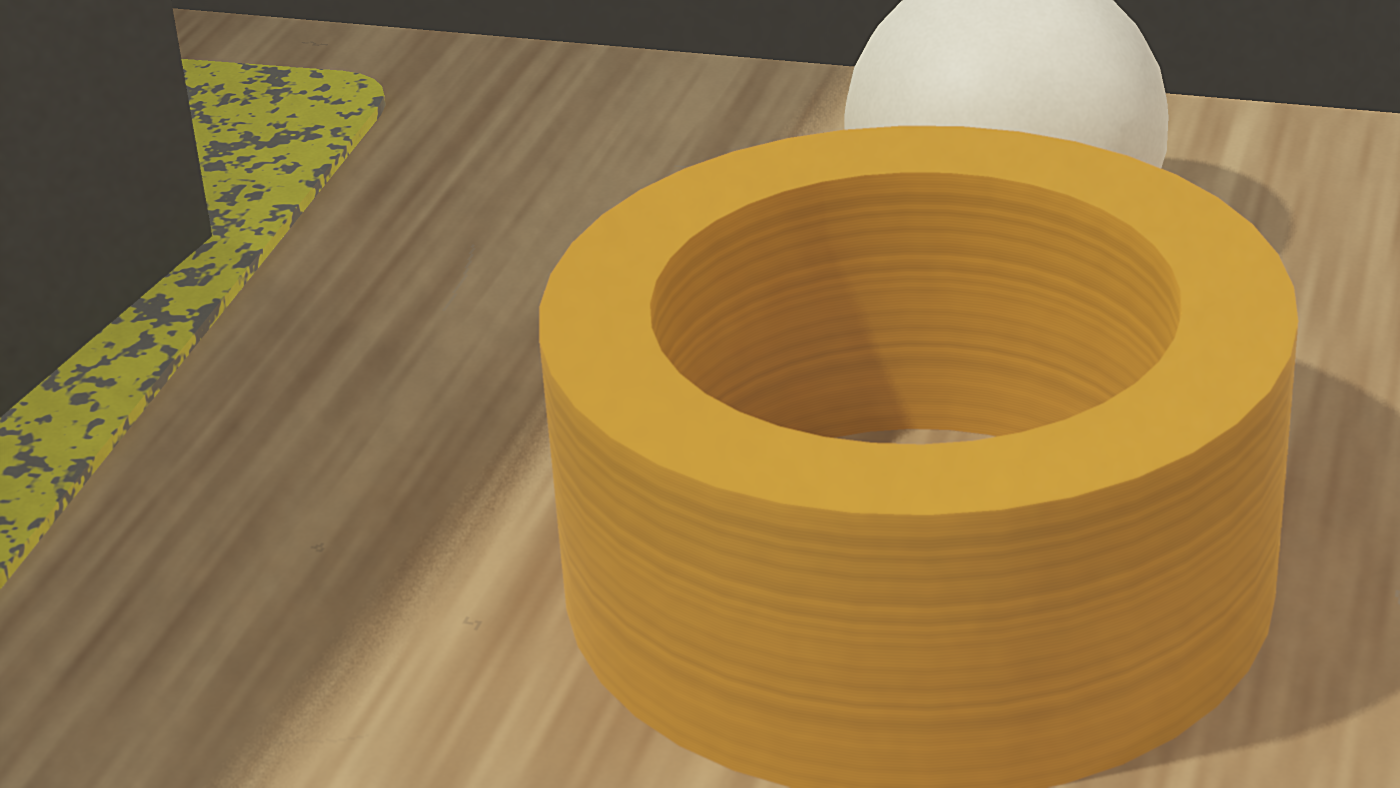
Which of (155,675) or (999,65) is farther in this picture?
(999,65)

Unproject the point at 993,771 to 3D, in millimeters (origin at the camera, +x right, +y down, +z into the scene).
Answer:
(40, 51, 355)

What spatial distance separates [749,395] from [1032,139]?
6.1 centimetres

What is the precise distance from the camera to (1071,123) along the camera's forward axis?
1.431 feet

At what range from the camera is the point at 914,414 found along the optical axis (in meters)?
0.43

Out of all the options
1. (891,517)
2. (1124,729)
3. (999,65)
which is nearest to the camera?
(891,517)

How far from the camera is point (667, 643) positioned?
36.1cm

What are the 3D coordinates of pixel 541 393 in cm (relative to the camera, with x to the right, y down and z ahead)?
(-2.7, 0.0, 45.0)

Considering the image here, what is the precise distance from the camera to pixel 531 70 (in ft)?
1.83

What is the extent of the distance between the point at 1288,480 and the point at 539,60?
21.1cm

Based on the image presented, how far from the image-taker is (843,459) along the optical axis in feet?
1.13

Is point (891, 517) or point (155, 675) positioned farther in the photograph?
point (155, 675)

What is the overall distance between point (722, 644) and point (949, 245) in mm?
92

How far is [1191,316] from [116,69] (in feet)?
0.66

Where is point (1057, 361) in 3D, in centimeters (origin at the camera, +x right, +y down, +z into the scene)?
(5.7, -0.5, 41.7)

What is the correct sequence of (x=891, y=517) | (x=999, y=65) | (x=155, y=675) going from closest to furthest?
(x=891, y=517) < (x=155, y=675) < (x=999, y=65)

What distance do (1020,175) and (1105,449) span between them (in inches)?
3.00

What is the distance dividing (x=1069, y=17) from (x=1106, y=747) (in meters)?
0.14

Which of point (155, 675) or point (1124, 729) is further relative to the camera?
point (155, 675)

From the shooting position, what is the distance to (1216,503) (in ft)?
1.15

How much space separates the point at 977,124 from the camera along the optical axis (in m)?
0.44

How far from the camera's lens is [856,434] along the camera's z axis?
43.4cm

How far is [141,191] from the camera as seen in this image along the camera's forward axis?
474 mm
